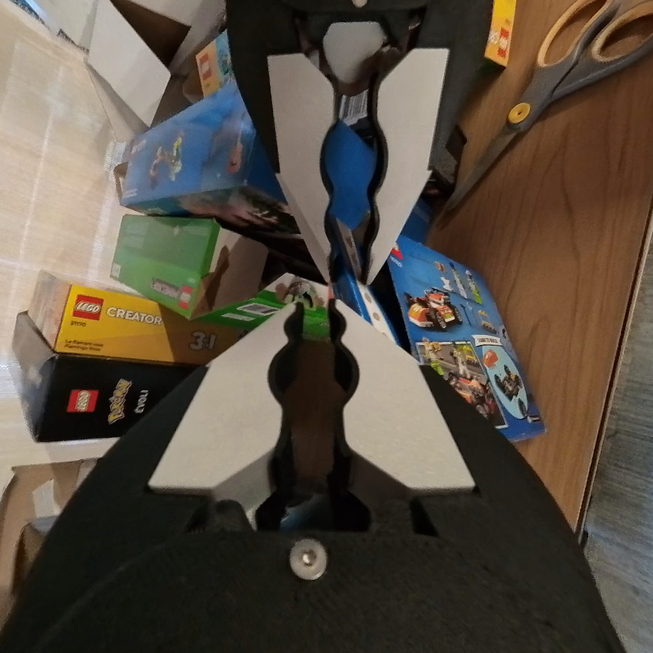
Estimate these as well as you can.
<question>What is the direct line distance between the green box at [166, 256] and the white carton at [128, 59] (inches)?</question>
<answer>About 11.0 in</answer>
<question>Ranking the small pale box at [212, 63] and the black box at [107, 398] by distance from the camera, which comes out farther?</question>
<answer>The small pale box</answer>
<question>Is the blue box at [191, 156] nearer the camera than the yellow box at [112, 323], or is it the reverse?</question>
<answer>The blue box</answer>
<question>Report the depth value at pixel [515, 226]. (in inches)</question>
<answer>About 11.8 in</answer>
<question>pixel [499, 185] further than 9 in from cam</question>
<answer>Yep</answer>
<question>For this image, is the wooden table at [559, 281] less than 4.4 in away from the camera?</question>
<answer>Nope</answer>
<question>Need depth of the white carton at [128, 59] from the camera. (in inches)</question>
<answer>About 15.8 in</answer>
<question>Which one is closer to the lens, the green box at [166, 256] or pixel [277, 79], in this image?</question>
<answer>Pixel [277, 79]</answer>
